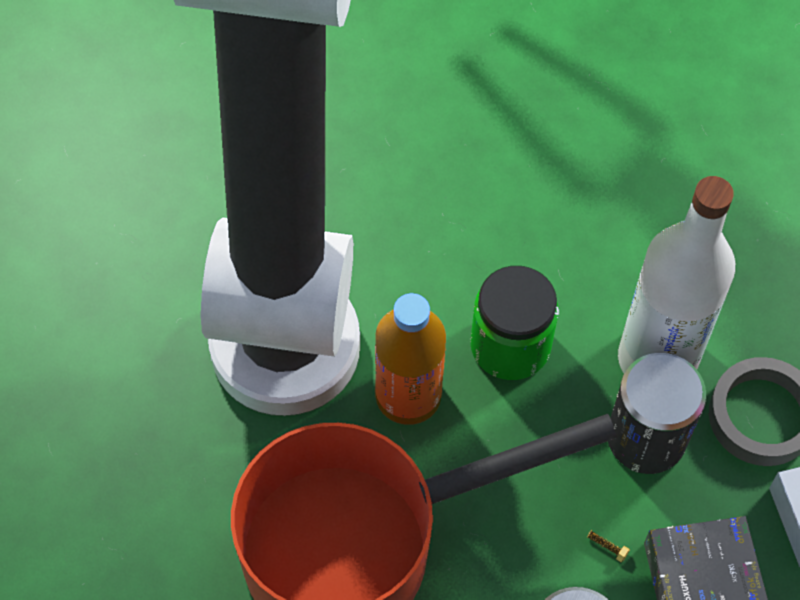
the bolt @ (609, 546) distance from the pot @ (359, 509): 0.23 m.
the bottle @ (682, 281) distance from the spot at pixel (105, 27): 0.71 m.
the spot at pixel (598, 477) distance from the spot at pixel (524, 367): 0.12 m.
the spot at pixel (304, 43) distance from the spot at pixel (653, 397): 0.46 m.
